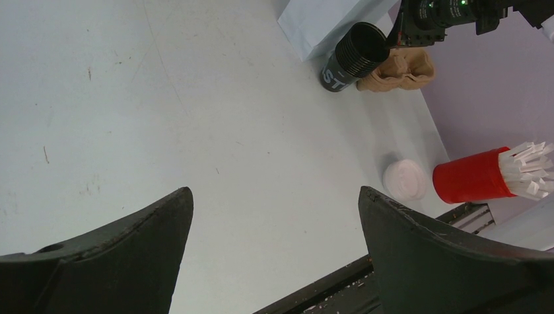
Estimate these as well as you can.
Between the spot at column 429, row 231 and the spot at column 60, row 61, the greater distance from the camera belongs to the spot at column 60, row 61.
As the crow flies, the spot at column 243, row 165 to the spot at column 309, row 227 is 16.9 cm.
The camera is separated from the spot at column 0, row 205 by 35.7 cm.
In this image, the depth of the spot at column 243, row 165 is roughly 51.0 cm.
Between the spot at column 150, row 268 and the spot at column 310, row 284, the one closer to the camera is the spot at column 150, row 268.
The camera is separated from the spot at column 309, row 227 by 53.2 cm.
